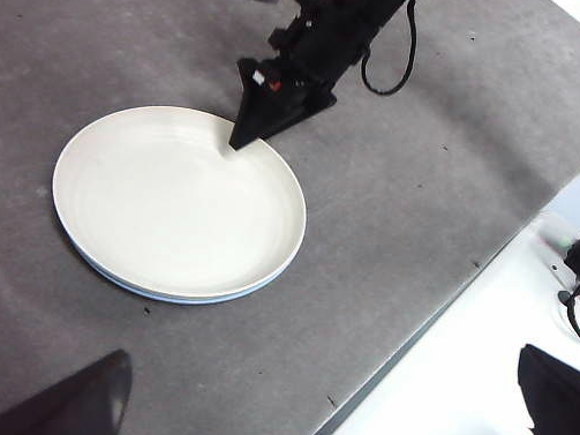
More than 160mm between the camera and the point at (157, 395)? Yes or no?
Yes.
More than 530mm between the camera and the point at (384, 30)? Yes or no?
Yes.
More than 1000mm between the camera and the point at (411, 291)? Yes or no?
No.
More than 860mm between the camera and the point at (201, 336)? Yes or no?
No.
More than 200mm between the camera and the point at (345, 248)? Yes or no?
Yes.
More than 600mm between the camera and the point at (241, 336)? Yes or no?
No.
